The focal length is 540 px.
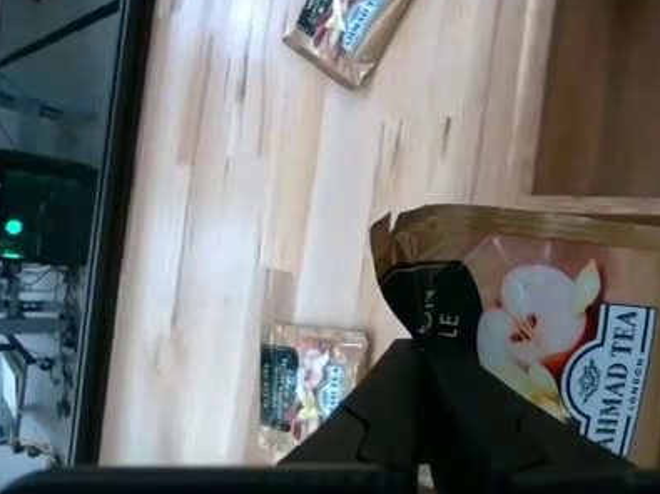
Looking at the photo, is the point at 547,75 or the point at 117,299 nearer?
the point at 547,75

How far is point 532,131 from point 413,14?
0.123 meters

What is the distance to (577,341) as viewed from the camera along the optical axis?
3.99 inches

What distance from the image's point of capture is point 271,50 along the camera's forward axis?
0.324 metres

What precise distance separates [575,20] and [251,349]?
9.16 inches

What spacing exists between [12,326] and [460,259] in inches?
97.61

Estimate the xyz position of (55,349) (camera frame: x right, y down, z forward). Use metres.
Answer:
(-1.137, 0.431, 2.327)

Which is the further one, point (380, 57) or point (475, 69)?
point (380, 57)

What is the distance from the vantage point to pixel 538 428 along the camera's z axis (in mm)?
65

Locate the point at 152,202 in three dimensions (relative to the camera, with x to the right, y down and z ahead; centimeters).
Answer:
(-13.2, -3.3, 42.1)

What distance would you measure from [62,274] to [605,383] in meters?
2.537

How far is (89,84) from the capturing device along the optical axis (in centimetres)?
252.6

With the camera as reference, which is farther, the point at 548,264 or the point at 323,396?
the point at 323,396

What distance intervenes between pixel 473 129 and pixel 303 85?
11.8 cm

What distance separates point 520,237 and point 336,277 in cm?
16.6

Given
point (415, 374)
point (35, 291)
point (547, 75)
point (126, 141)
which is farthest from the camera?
point (35, 291)

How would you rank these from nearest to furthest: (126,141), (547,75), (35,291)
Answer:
(547,75) → (126,141) → (35,291)

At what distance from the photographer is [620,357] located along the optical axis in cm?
10.1

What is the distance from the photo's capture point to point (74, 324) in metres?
2.243

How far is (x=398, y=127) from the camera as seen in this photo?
9.53 inches

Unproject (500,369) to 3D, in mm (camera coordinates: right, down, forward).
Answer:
(33, 24, 101)

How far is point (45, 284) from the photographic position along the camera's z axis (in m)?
2.310

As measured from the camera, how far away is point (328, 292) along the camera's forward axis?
267 millimetres
